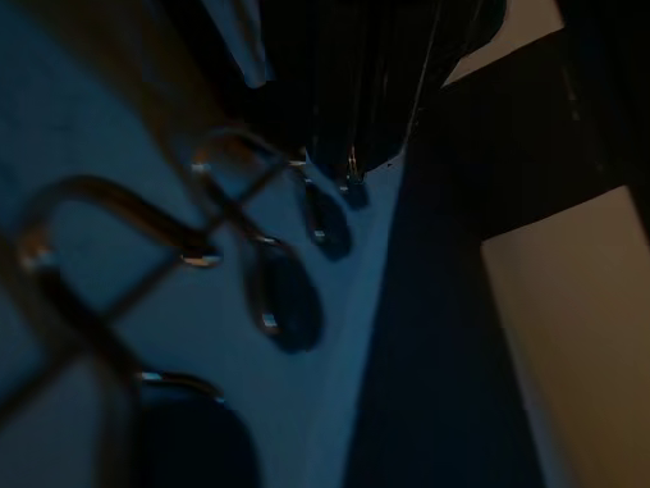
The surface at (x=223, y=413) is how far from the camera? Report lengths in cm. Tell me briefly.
Roughly 6.4cm.
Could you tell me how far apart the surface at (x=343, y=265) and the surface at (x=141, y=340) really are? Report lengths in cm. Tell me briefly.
Just about 7.9cm.
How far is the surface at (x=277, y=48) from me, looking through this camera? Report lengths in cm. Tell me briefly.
Roughly 7.1cm from the viewpoint.
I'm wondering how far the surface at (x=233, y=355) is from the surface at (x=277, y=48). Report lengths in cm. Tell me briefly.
Close to 4.4cm.
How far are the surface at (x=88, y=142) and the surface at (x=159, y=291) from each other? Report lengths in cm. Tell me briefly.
My estimate is 2.2cm.
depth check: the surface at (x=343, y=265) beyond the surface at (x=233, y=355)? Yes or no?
yes
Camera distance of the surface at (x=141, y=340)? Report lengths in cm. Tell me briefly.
Its depth is about 5.8cm.
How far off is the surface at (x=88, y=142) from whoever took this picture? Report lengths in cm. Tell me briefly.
Close to 6.5cm.
